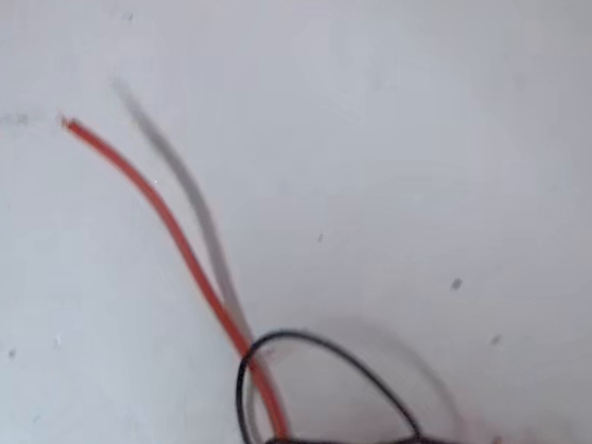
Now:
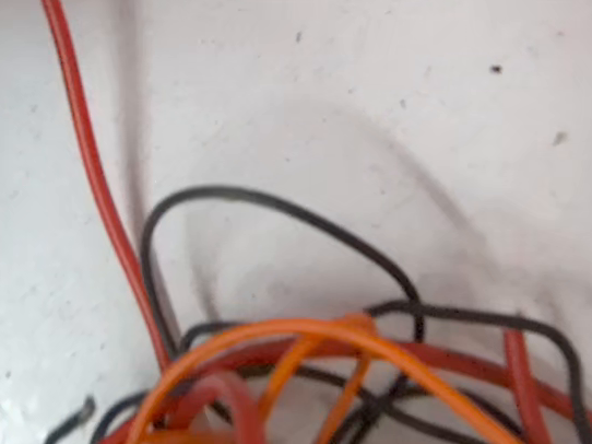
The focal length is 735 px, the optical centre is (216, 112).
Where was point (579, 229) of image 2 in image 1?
[504, 408]
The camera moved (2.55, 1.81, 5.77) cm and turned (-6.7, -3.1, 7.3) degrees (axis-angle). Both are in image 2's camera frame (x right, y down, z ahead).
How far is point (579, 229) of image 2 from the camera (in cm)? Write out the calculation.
In image 1: (504, 408)
Lens distortion: small, but non-square pixels can throw off triangulation
Estimated depth ≈ 12.5 cm
